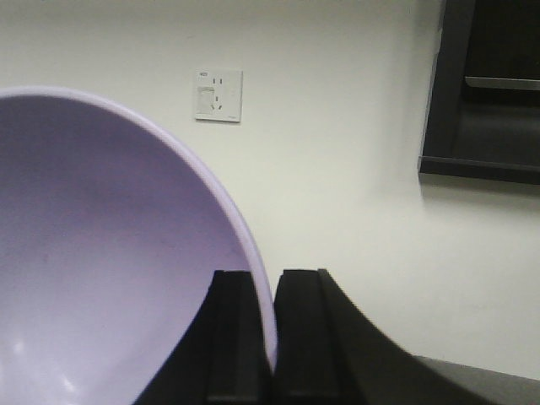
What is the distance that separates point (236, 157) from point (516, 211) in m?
0.452

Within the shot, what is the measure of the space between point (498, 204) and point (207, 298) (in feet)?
2.131

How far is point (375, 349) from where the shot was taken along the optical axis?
0.247 feet

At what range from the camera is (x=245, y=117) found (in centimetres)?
72.7

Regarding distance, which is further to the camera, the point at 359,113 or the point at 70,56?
the point at 70,56

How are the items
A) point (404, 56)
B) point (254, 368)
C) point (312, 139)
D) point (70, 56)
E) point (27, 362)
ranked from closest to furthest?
point (254, 368) < point (27, 362) < point (404, 56) < point (312, 139) < point (70, 56)

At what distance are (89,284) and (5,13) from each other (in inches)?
34.75

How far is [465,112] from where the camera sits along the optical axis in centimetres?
58.7

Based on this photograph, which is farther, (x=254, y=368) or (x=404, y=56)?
(x=404, y=56)

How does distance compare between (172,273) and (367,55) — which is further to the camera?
(367,55)

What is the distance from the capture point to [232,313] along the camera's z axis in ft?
0.299

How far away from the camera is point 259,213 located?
2.448 ft

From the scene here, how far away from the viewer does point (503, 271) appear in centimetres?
65.0

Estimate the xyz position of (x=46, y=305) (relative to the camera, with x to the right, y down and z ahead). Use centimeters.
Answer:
(-8.7, 4.5, 16.4)

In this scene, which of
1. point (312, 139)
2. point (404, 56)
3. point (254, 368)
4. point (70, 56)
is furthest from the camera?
point (70, 56)

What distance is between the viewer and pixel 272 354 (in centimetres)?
8.1

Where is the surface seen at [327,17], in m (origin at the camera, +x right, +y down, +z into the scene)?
(0.091, -0.272, 0.665)

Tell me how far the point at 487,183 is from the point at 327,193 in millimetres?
241

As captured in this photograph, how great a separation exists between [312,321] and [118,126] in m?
0.080

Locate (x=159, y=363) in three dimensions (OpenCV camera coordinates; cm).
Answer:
(-4.1, 6.5, 15.7)

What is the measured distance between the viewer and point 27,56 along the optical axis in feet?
2.707

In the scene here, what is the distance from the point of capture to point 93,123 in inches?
5.00

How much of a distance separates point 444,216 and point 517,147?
0.147 metres
